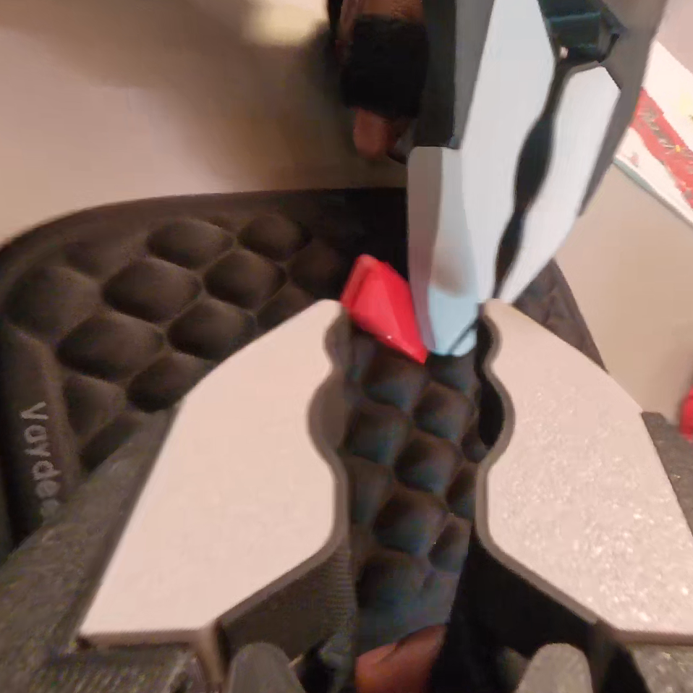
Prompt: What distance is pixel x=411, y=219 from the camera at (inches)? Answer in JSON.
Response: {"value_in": 5.8}

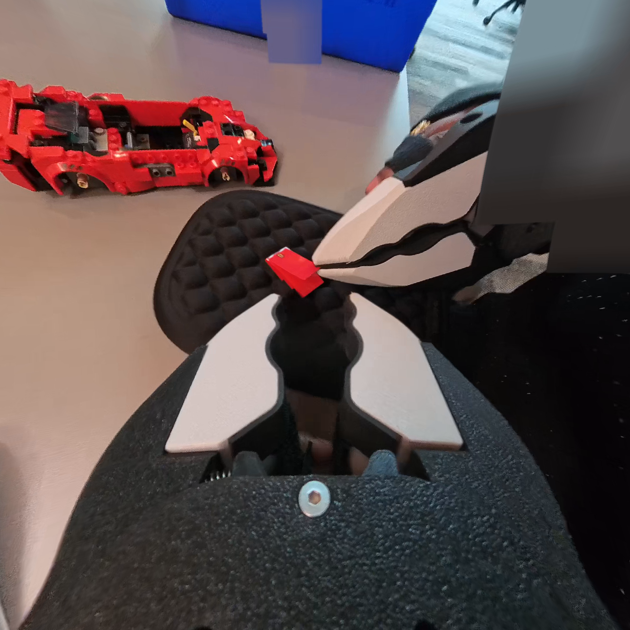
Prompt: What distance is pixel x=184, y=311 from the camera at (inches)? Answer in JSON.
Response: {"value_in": 5.5}

